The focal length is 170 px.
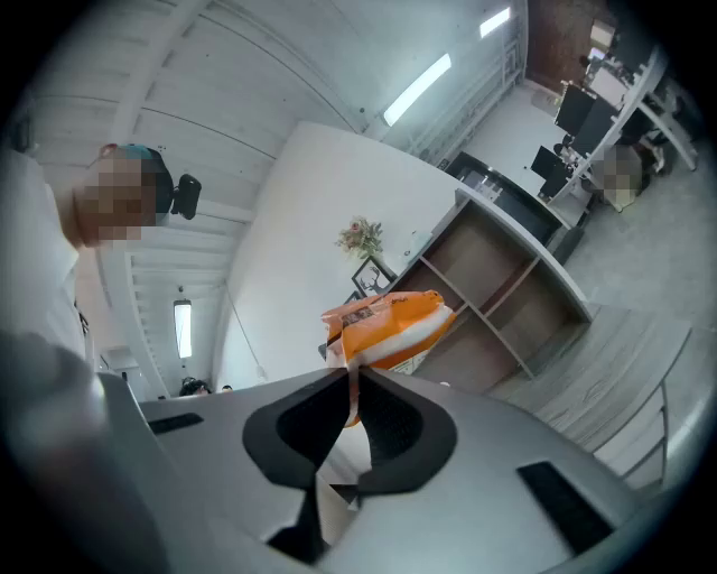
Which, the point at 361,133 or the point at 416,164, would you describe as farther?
the point at 361,133

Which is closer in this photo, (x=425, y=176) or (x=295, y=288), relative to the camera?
(x=425, y=176)

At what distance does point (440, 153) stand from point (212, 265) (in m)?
4.07

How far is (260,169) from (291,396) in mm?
1975

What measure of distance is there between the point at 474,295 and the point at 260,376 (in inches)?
74.43

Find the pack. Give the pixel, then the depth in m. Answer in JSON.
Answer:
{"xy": [385, 329], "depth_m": 0.111}

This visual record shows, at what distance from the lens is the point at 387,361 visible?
0.359 feet

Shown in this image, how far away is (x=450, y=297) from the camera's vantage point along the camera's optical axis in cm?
61.2

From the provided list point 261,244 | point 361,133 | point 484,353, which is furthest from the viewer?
point 361,133

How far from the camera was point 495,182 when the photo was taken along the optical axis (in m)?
2.42

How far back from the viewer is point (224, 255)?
170.5 centimetres

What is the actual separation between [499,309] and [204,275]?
8.733ft

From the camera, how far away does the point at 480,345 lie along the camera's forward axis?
0.56 meters

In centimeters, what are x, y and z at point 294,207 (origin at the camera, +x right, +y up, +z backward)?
(-47.1, 55.9, -113.5)

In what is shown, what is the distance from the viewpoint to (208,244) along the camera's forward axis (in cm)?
148.1

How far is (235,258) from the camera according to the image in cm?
173.6

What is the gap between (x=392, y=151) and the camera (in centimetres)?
73.5

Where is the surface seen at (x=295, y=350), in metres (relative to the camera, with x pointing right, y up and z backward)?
(-0.451, -0.470, -1.124)
